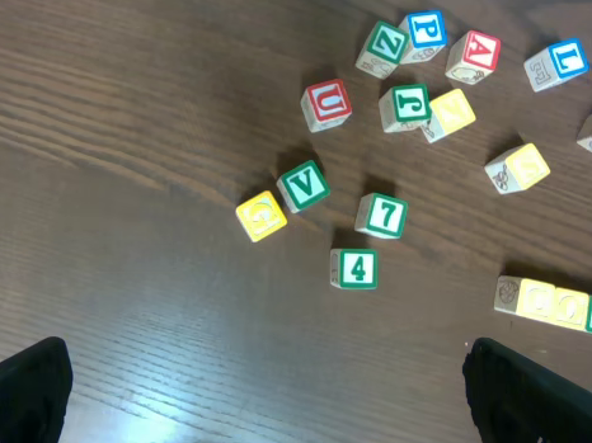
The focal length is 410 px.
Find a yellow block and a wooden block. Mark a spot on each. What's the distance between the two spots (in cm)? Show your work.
Yellow block: pixel (259, 215), depth ≈ 31.6 cm
Wooden block: pixel (559, 62), depth ≈ 34.6 cm
Difference across the image ≈ 28.5 cm
Depth difference = 34.6 − 31.6 = 3.0 cm
Total distance = √(difference across the image² + depth difference²) = √(28.5² + 3.0²) = 28.7 cm
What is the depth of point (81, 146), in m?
0.339
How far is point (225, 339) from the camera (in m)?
0.337
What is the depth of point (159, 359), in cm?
33.1
